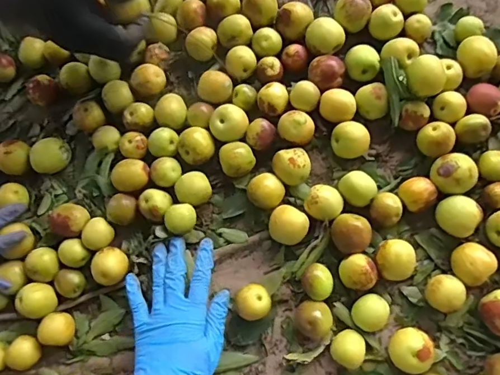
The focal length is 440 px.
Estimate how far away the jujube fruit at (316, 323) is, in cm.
44.1
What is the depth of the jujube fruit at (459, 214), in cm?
43.7
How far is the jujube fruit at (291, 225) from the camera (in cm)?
45.5
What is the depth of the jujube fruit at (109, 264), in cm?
46.9
